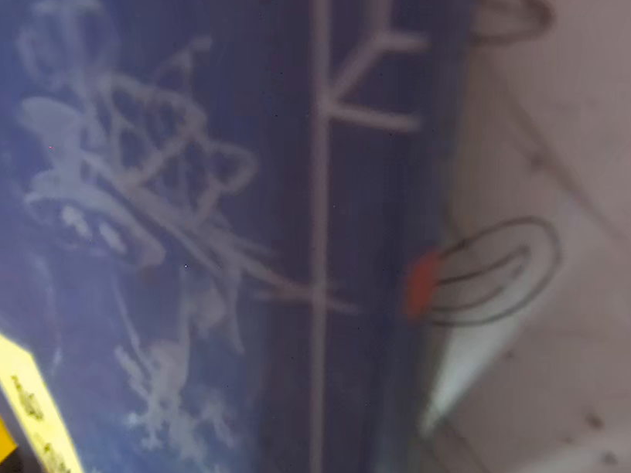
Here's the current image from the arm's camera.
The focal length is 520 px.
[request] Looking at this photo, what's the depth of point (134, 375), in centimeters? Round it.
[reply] Its depth is about 9 centimeters.
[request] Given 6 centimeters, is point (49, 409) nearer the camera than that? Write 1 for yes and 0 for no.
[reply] 0
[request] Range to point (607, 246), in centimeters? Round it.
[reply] Approximately 5 centimeters.
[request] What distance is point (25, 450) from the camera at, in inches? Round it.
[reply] 6 inches or so.
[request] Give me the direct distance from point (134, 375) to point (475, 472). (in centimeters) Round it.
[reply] approx 6 centimeters
